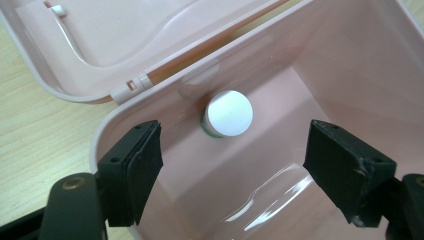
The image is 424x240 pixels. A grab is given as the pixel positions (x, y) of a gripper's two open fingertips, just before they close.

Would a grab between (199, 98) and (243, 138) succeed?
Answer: Yes

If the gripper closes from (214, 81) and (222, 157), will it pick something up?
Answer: No

